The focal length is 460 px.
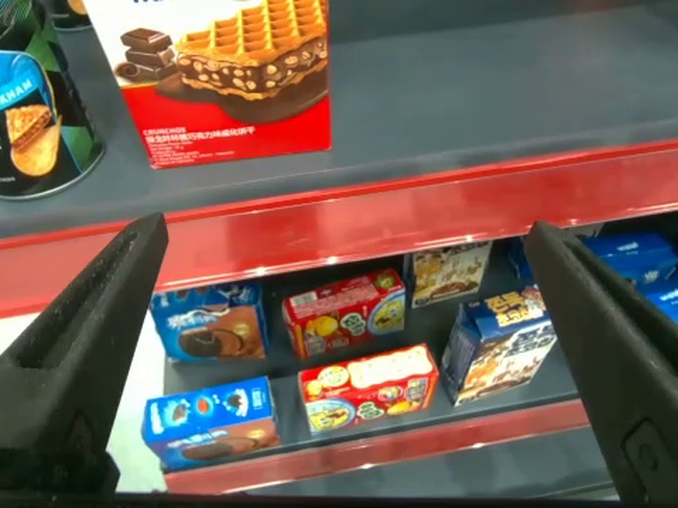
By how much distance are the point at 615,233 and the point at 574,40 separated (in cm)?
35.4

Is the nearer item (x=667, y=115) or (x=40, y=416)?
(x=40, y=416)

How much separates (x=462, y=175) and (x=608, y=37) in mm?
182

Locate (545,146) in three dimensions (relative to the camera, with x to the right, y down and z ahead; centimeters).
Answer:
(10.7, -5.6, 24.8)

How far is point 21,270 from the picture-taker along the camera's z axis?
214 mm

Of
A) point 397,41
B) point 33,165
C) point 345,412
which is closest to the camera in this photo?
point 33,165

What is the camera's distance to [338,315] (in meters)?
0.565

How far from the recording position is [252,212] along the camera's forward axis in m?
0.222

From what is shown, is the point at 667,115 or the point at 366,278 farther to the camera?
the point at 366,278

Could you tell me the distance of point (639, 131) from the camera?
25.6 cm

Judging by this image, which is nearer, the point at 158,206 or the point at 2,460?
the point at 2,460

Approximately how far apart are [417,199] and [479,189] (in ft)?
0.110

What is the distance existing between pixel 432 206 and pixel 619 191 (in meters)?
0.107

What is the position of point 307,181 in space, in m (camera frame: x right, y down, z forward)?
(-0.016, -0.036, 0.231)

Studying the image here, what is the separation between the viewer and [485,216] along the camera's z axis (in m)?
0.251

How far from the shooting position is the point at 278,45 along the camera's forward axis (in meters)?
0.196

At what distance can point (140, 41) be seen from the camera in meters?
0.185

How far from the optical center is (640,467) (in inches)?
3.33

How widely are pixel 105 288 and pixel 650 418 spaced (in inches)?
4.06

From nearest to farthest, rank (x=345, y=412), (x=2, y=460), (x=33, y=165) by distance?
(x=2, y=460) → (x=33, y=165) → (x=345, y=412)

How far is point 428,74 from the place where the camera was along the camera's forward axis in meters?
0.292

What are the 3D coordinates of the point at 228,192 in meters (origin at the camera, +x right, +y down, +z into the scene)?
(-0.055, -0.031, 0.228)

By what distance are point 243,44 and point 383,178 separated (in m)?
0.091
